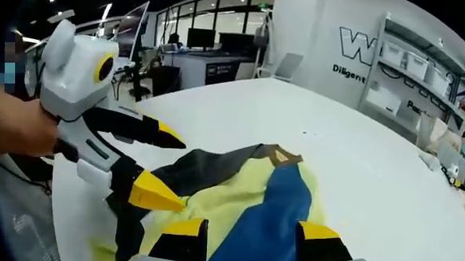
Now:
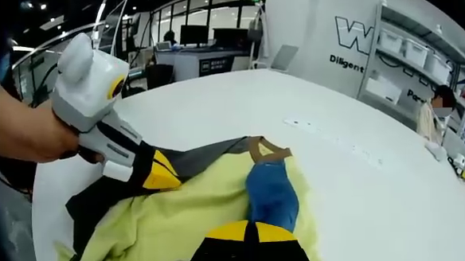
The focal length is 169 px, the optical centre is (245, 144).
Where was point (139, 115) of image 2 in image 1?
[162, 119]
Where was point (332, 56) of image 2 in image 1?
[335, 66]
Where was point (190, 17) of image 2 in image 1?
[197, 20]
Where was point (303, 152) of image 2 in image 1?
[314, 159]
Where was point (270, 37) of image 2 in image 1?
[275, 45]
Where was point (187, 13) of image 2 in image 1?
[193, 16]
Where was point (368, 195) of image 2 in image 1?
[364, 195]
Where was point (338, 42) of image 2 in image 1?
[342, 52]
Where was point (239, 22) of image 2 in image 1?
[245, 28]
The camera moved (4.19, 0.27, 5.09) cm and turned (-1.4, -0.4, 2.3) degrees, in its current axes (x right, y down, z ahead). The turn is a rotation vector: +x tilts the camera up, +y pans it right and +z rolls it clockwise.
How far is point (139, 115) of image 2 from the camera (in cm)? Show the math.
Match in image 1: (162, 119)
Lens distortion: too large to triangulate
Estimated depth ~ 35.0 cm
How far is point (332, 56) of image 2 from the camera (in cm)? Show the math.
Match in image 1: (335, 66)
Lens distortion: too large to triangulate
Estimated depth ~ 194.4 cm
